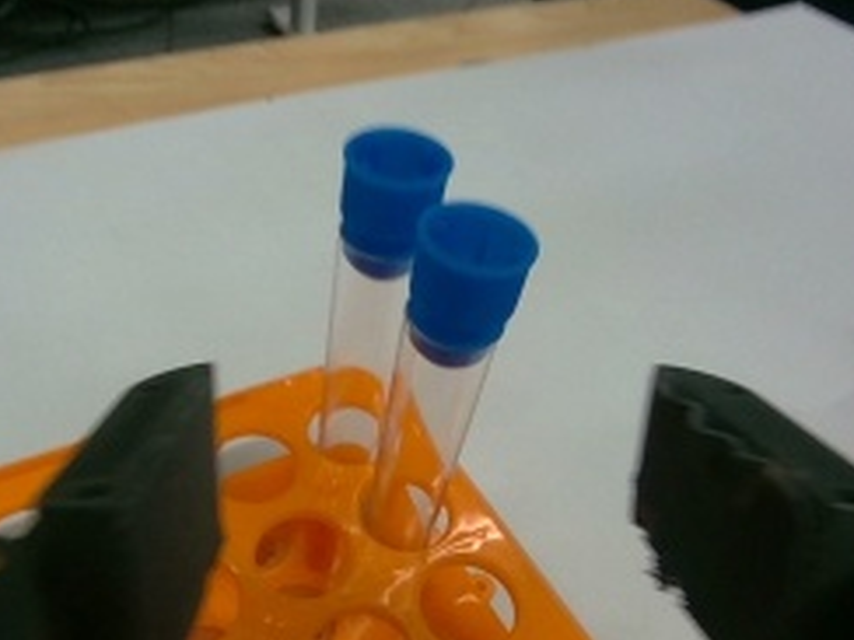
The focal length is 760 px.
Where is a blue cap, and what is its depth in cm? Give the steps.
Location: (400, 162)
Endpoints: (389, 275), (399, 129)
Size in the image = sqrt((399 - 389)^2 + (275 - 129)^2) = 146 px
Actual size ≈ 2.2 cm
Distance from the camera = focal length * actual size / size in the image = 760 * 2.2 / 146 = 11.5 cm
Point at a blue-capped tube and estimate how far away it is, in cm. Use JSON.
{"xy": [477, 246], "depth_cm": 10.3}
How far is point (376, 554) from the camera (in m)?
0.146
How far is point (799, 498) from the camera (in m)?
0.070
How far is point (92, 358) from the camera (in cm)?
23.5
